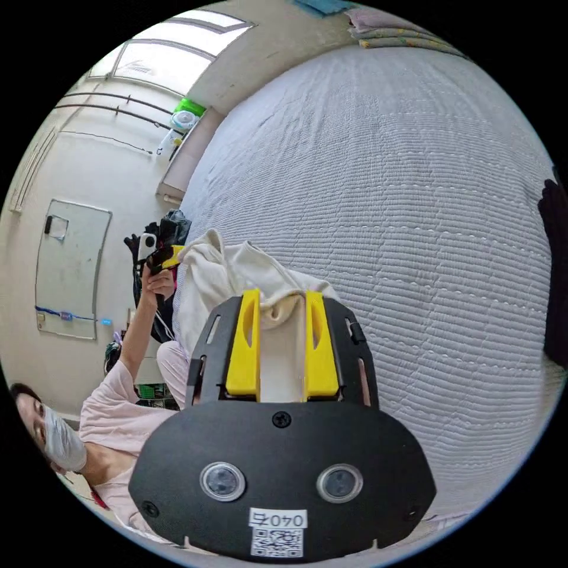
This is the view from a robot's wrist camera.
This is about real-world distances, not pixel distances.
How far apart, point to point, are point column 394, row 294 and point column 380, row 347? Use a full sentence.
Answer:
As the crow flies, point column 394, row 294 to point column 380, row 347 is 5.9 cm.
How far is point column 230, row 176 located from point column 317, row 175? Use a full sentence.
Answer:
In the real scene, point column 230, row 176 and point column 317, row 175 are separated by 42.6 cm, point to point.
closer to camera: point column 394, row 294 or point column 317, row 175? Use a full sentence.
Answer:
Between point column 394, row 294 and point column 317, row 175, the lens is nearest to point column 394, row 294.
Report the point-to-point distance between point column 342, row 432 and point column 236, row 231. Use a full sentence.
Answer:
A string stretched from point column 342, row 432 to point column 236, row 231 would measure 42.4 cm.
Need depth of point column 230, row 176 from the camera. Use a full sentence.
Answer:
Along the camera's viewing axis, point column 230, row 176 is 51.3 cm out.
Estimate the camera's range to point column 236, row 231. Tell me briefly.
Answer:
Point column 236, row 231 sits 39.0 cm from the camera.
